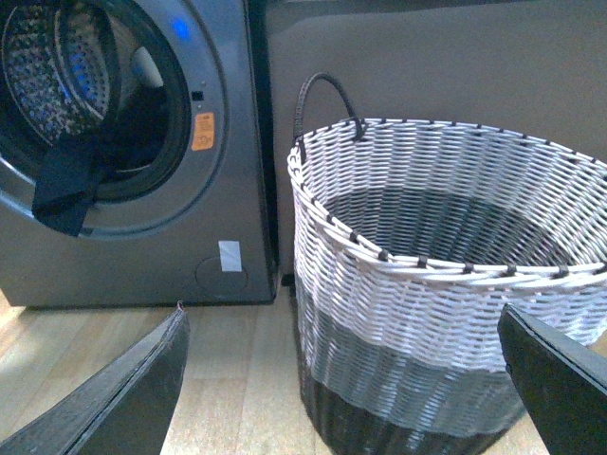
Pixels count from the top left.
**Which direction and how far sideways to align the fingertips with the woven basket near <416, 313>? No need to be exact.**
Right: 0.09 metres.

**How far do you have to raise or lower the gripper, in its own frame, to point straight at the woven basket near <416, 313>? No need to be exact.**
Down: 0.15 metres.

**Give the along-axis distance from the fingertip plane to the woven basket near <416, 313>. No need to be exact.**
0.17 metres.

